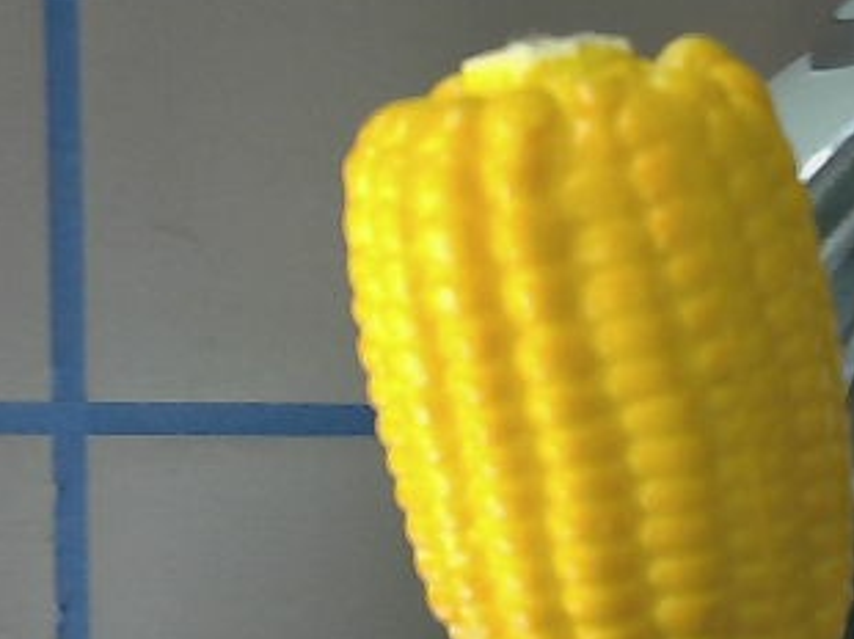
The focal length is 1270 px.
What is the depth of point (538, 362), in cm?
12.1
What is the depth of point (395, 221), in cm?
12.4
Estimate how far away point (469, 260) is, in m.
0.121
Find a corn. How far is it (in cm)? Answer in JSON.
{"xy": [590, 279], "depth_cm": 12.1}
